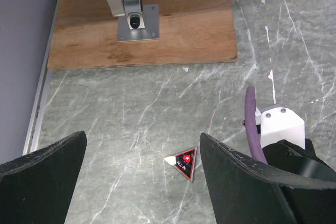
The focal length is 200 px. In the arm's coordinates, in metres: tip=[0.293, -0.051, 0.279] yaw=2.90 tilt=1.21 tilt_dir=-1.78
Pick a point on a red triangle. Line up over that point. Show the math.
Red triangle: pixel (184, 162)
Spot straight below the gripper: (160, 164)
Offset right in the image ≈ 0.047 m
Offset up in the image ≈ 0.002 m
Image right, in the arm's axes = (cos(yaw), sin(yaw)) = (cos(2.90), sin(2.90)) = (-0.971, 0.239)
Image up, in the arm's axes = (-sin(yaw), cos(yaw)) = (-0.239, -0.971)
Move = offset right * image right + offset up * image up = 0.047 * (-0.971, 0.239) + 0.002 * (-0.239, -0.971) = (-0.046, 0.009) m
Goal = tip + move = (0.293, -0.051) + (-0.046, 0.009) = (0.247, -0.042) m
Length of the move = sqrt((-0.046)^2 + 0.009^2) = 0.047 m
Already lined up (within 0.02 m)? 0.047 >= 0.02, so no
